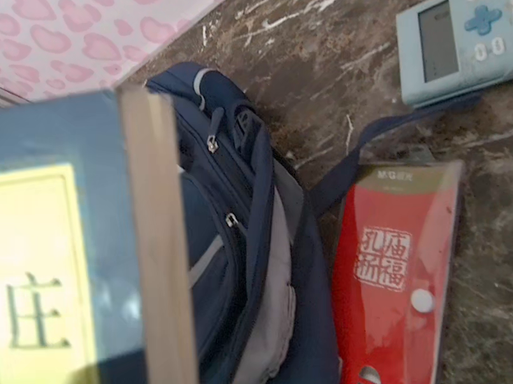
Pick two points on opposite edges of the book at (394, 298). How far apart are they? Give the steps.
True size ≈ 7.3 cm
Edges: (332, 291), (444, 305)
Size in the image = √((444 − 332)² + (305 − 291)²) = 113 px
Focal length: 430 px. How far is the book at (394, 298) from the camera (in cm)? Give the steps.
Depth = focal length × true size / size in the image = 430 × 7.3 / 113 = 27.8 cm
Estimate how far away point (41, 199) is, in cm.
9.7
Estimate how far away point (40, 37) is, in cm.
77.5
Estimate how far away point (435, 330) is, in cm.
24.9
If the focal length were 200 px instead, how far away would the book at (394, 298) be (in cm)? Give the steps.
Depth = focal length × true size / size in the image = 200 × 7.3 / 113 = 12.9 cm
